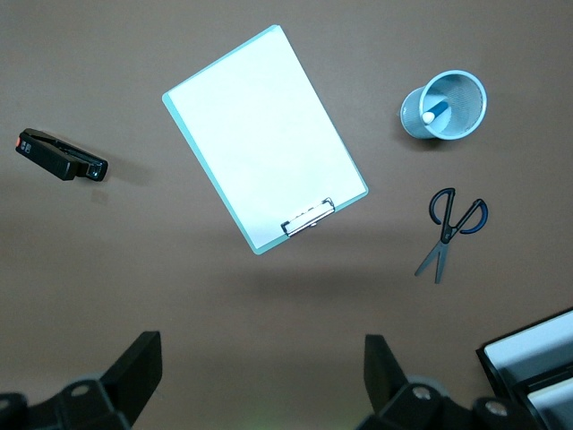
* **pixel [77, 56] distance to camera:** 0.562 meters
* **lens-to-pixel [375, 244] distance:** 0.590 meters
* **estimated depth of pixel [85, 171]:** 0.554 meters
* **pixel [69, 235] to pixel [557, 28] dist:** 0.866 meters
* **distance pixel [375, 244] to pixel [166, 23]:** 0.495 meters
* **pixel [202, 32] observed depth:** 0.550 meters
